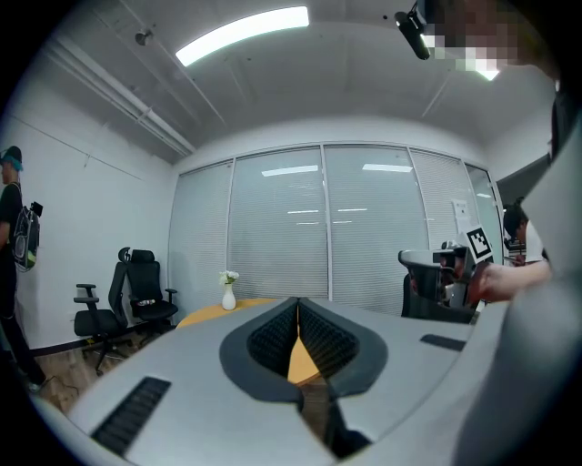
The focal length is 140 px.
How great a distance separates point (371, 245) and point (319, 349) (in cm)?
138.3

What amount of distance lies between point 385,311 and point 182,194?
3.002 metres

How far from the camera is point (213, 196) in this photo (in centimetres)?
160.4

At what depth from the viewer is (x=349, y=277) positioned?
122.3 centimetres

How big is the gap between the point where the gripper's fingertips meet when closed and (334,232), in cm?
126.0

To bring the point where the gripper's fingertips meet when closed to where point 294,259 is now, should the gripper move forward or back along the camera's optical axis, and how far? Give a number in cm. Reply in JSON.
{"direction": "forward", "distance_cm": 122.3}

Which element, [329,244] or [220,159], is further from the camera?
[220,159]

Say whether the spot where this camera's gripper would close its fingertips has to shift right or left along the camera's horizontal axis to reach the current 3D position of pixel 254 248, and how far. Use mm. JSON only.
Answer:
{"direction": "left", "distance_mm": 407}

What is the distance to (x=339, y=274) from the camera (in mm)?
1242

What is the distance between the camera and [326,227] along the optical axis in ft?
4.311

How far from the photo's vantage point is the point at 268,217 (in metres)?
1.436

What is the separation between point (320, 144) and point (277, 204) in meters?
0.884

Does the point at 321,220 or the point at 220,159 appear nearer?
the point at 321,220

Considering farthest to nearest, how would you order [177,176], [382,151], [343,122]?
[177,176] > [343,122] > [382,151]

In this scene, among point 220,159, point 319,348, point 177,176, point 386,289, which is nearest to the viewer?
point 319,348

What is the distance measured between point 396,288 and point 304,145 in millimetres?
1867

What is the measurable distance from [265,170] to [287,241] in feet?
2.892

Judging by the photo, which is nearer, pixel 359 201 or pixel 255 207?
pixel 359 201

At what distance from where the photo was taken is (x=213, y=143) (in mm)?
1741

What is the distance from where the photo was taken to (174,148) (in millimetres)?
1574

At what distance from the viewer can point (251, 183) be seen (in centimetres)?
153.1

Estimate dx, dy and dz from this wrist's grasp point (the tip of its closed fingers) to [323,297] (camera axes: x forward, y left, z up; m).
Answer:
(1.125, -0.295, -0.578)

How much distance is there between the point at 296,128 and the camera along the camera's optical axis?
5.047ft

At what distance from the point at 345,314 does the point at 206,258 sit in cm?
179.9

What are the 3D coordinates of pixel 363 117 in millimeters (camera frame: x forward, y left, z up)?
(1425, -972, 1557)

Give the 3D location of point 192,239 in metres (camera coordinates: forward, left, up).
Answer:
(1.574, 1.308, -0.104)

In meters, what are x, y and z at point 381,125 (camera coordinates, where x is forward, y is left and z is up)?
(1.372, -1.204, 1.439)
